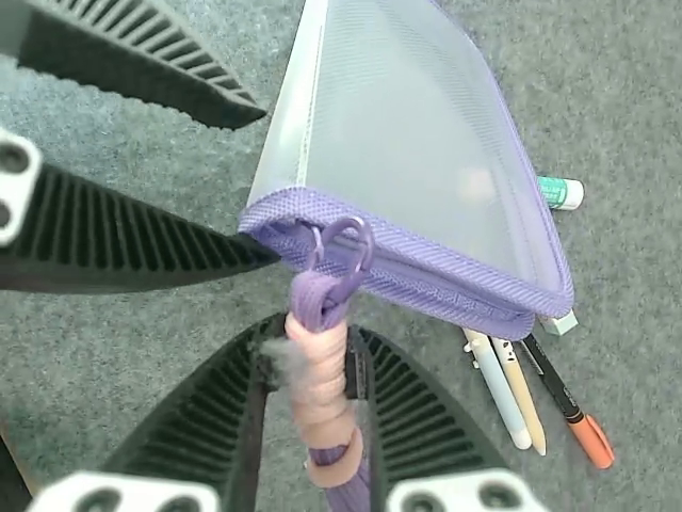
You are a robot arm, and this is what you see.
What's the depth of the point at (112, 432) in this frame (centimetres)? 25.3 centimetres
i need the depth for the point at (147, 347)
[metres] 0.259 metres
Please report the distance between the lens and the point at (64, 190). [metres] 0.105 metres
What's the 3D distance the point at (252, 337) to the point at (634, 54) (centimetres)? 36.2 centimetres
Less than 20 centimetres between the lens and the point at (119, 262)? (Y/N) Y
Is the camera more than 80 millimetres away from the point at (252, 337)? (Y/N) Y
